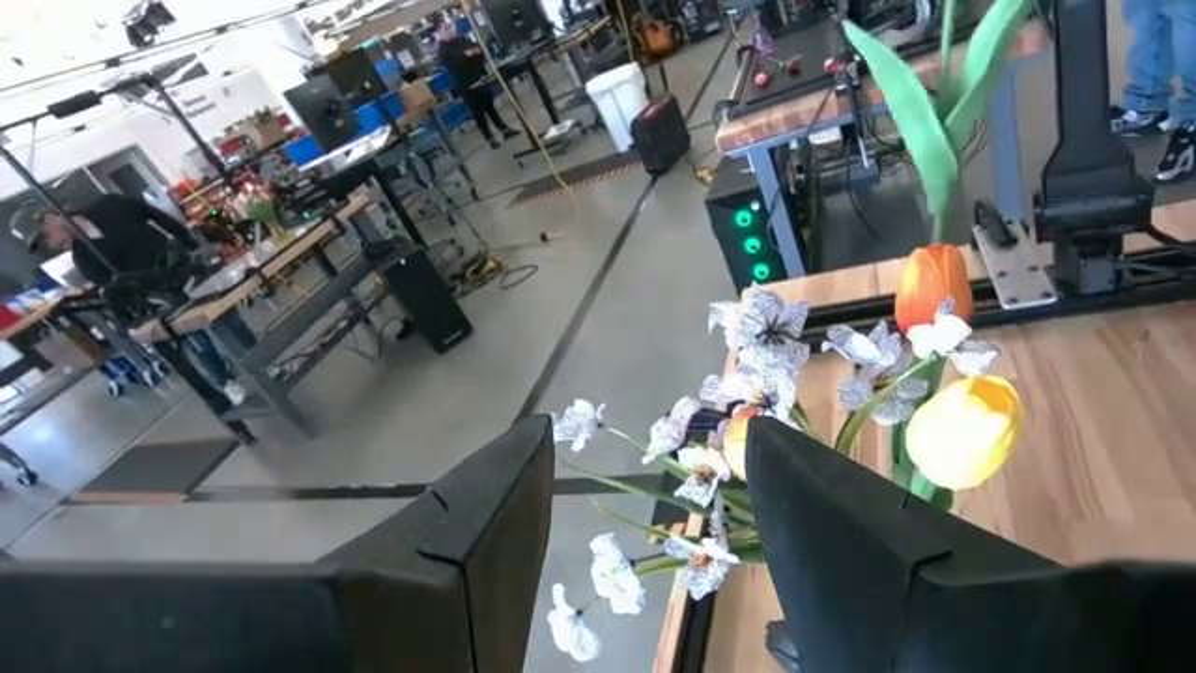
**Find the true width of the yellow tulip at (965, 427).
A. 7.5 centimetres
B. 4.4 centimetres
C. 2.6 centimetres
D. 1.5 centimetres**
B

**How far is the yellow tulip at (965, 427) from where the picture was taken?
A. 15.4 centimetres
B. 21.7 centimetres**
B

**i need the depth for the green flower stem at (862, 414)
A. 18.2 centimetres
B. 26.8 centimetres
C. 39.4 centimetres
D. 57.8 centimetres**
B

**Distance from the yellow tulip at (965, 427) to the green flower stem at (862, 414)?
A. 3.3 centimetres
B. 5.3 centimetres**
B

